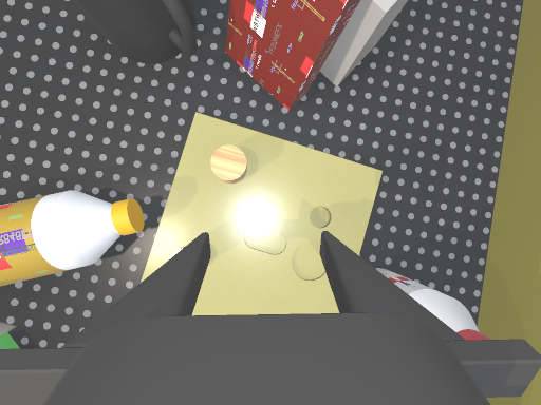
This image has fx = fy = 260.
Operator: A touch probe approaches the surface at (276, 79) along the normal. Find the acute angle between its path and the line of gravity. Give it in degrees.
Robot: 75
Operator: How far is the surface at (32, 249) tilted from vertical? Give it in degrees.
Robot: 71
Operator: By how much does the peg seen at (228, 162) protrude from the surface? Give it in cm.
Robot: 2.6
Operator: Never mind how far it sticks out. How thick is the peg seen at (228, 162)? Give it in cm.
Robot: 3.2
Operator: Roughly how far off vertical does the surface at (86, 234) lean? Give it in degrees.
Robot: 51
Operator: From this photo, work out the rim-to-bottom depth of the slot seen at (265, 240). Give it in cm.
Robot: 0.4
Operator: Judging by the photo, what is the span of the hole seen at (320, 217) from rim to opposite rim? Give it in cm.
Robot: 2.2
